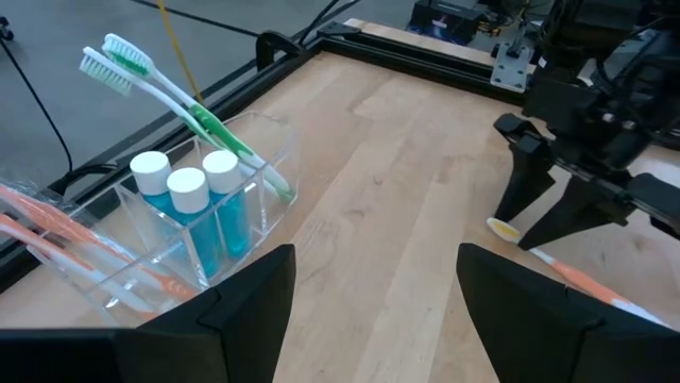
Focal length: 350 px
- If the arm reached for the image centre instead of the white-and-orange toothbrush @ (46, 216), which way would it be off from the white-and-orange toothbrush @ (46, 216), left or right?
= right
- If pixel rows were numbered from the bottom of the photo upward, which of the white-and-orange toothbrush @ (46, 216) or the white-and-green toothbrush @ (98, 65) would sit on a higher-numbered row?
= the white-and-green toothbrush
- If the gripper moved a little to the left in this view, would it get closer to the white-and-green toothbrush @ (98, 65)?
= yes
